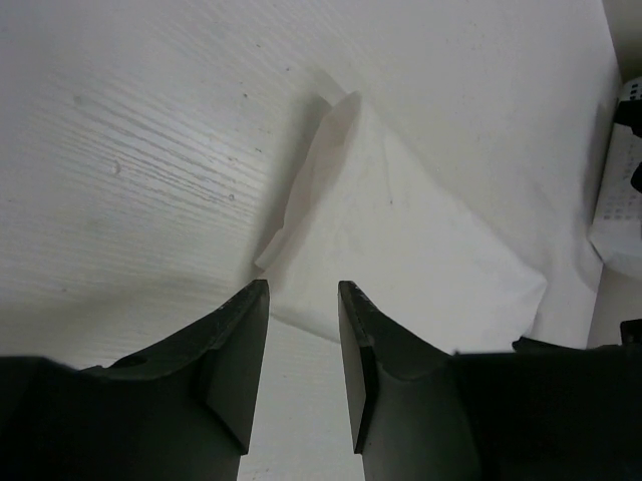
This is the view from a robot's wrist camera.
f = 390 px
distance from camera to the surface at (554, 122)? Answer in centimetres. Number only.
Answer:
44.5
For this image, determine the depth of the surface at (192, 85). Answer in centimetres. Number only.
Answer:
15.7
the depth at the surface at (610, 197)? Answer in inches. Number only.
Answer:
23.2
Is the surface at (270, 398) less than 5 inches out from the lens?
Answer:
No.
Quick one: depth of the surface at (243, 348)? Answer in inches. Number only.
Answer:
4.2
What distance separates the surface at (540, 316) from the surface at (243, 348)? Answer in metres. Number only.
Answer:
0.503
